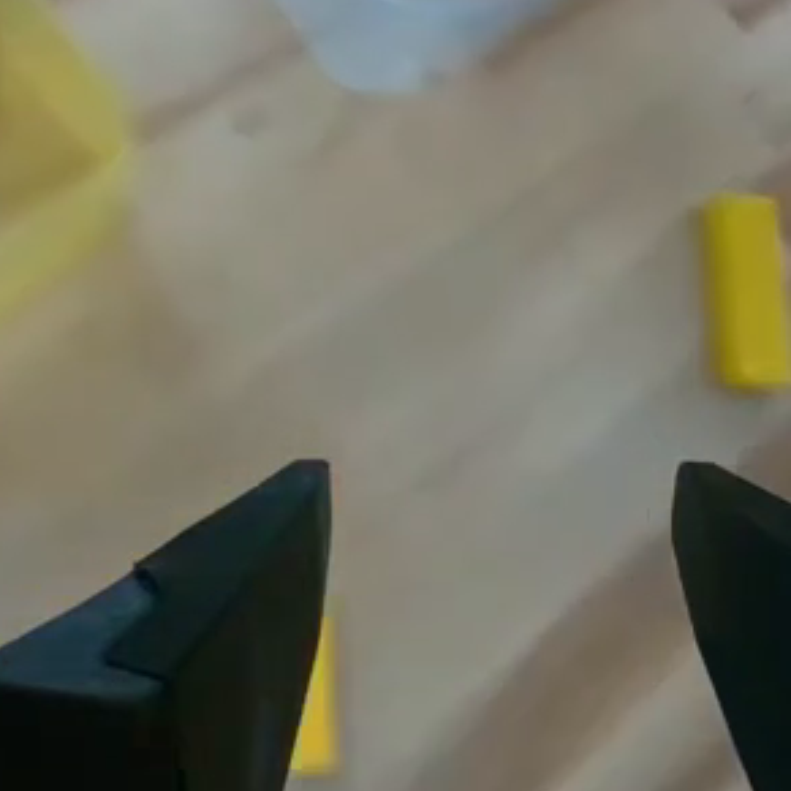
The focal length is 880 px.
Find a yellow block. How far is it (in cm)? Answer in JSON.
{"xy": [743, 237], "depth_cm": 34.1}
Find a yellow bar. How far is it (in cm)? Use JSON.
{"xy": [319, 737], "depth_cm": 28.1}
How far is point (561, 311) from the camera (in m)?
0.336
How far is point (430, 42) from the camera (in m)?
0.341
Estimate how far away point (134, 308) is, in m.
0.302
